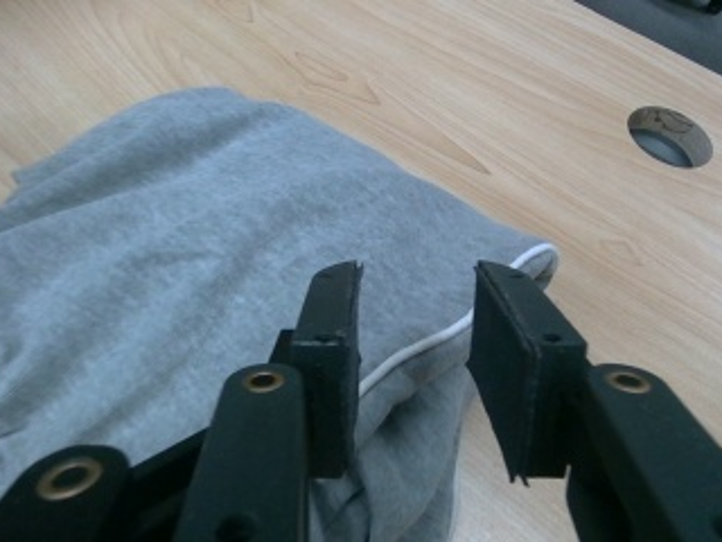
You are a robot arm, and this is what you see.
Question: Estimate the camera's range to the point at (118, 421).
Answer: around 0.110 metres

Question: Distance of the point at (465, 301) from camera < 0.18 metres?
Answer: yes

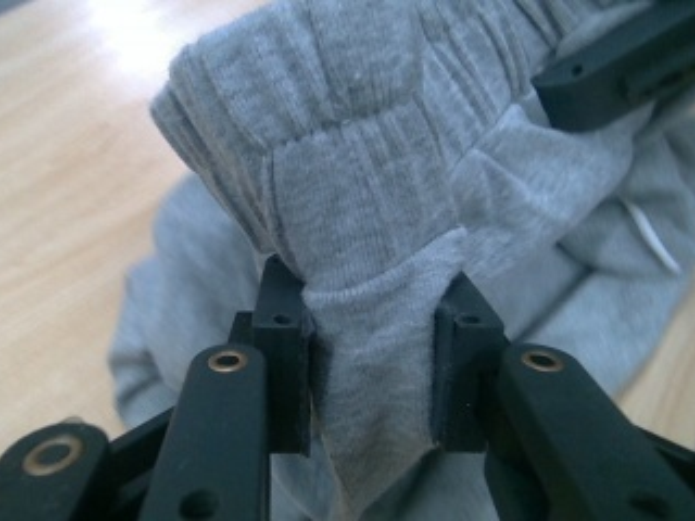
Question: Estimate the camera's range to the grey garment located at (389, 163).
Answer: around 0.087 metres

Question: Distance of the point at (670, 61) from camera < 0.16 metres?
Answer: yes

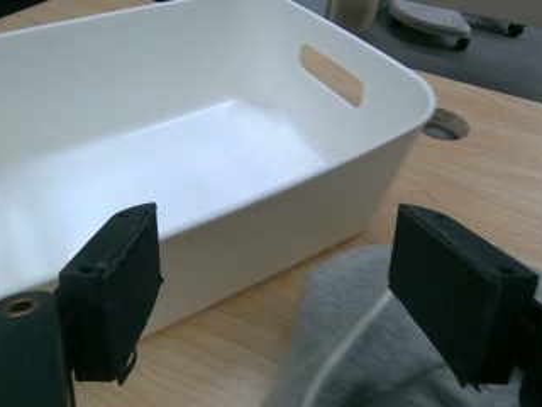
Question: Estimate the camera's range to the slot handle located at (332, 75).
Answer: around 0.390 metres

Question: Distance of the cloth located at (359, 338) from camera < 0.4 metres?
Answer: yes

